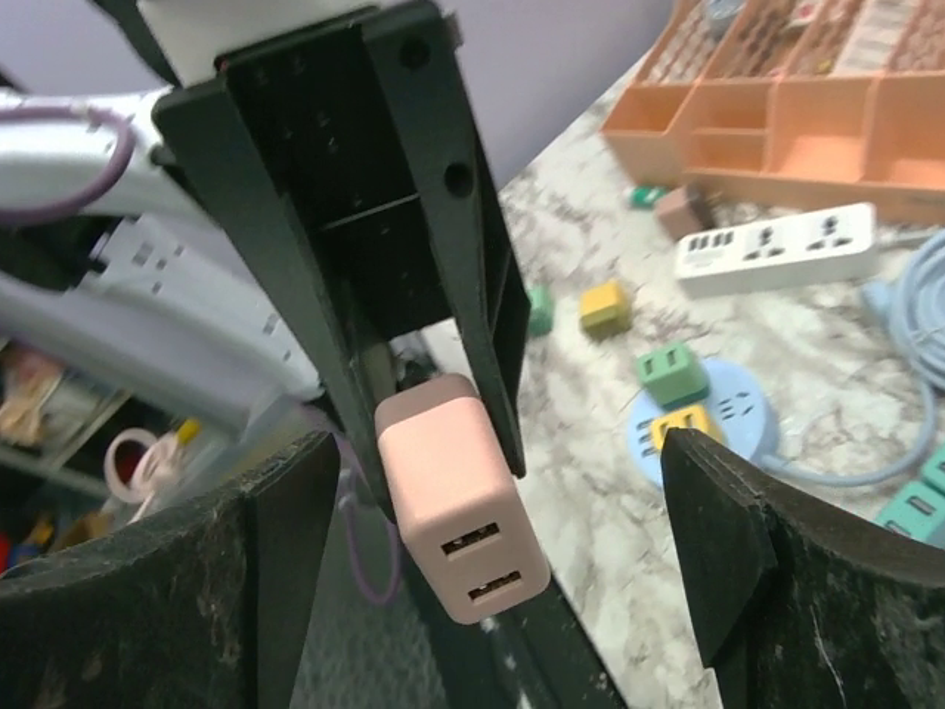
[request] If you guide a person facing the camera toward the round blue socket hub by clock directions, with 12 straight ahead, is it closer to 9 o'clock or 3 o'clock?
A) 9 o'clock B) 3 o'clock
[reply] A
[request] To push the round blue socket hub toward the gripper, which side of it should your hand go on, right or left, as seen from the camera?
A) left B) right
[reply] B
